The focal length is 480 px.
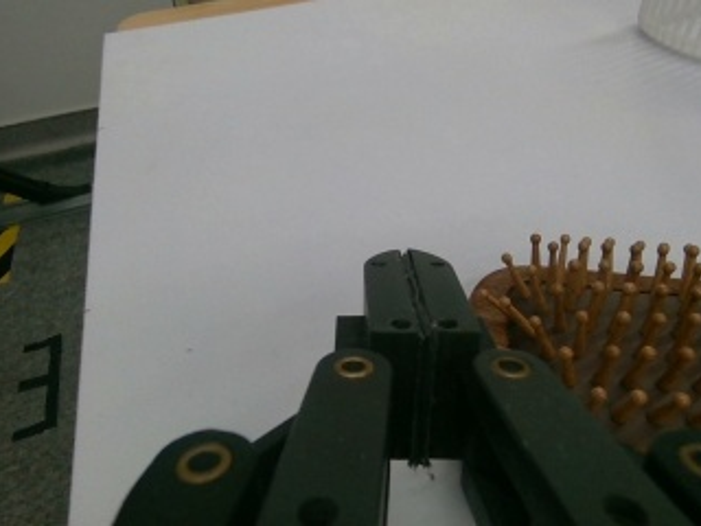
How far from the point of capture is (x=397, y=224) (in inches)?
7.72

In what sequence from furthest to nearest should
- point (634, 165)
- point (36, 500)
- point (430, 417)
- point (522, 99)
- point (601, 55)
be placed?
1. point (36, 500)
2. point (601, 55)
3. point (522, 99)
4. point (634, 165)
5. point (430, 417)

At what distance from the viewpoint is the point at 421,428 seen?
7.9cm

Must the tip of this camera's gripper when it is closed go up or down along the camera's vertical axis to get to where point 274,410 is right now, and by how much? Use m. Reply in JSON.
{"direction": "down", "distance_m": 0.037}

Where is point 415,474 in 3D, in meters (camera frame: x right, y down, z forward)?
(0.017, 0.056, 0.126)

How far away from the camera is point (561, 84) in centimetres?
26.5

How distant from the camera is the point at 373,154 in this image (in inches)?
9.02

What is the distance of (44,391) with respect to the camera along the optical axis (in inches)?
32.57

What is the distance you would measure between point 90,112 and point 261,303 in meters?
1.389

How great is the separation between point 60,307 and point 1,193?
1.537ft

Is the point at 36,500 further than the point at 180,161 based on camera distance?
Yes

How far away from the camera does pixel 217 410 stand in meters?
0.145

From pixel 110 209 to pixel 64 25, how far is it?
1241 mm

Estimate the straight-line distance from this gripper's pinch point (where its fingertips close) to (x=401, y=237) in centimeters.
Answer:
8.0

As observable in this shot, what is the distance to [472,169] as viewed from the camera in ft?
0.715

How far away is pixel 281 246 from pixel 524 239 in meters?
0.096

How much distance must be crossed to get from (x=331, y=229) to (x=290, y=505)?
0.153 m

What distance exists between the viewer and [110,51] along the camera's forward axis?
1.047ft

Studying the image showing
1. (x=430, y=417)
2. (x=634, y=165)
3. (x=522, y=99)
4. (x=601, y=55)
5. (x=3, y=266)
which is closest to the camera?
(x=430, y=417)

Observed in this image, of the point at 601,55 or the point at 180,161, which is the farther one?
the point at 601,55

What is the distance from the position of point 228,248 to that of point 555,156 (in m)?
0.155

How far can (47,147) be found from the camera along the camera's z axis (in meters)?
1.314

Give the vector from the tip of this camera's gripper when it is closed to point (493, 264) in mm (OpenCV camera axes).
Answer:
(43, -7, 66)

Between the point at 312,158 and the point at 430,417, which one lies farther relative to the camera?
the point at 312,158

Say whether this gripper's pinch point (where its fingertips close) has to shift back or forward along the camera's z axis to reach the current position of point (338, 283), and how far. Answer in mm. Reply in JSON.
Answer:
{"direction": "forward", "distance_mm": 63}

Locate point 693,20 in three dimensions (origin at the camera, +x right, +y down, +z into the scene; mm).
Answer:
(191, -135, 261)

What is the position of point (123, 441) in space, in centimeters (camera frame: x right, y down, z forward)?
(-6.7, 5.3, 14.1)
